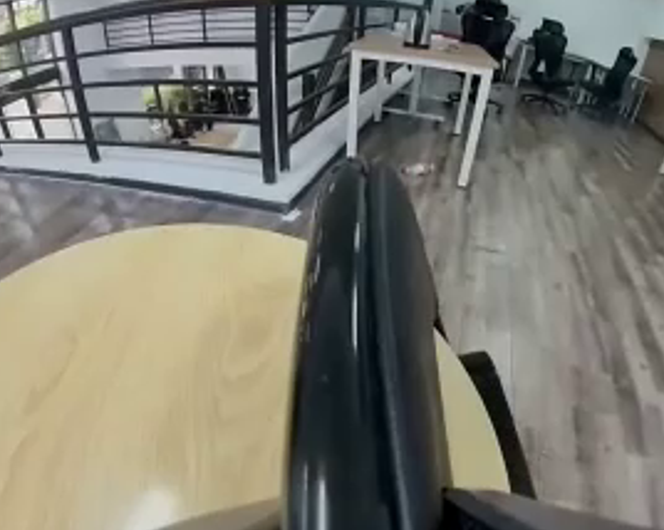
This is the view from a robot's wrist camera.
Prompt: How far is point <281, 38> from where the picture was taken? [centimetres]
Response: That's 163.3 centimetres.

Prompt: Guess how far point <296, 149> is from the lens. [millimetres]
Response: It's roughly 2315 millimetres from the lens.

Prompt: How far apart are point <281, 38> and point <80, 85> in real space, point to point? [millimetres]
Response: That's roughly 1287 millimetres.

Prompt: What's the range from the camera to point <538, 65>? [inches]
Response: Its depth is about 164.9 inches.

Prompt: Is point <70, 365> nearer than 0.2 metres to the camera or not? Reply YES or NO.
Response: NO

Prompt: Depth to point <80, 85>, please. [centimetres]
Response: That's 196.5 centimetres.

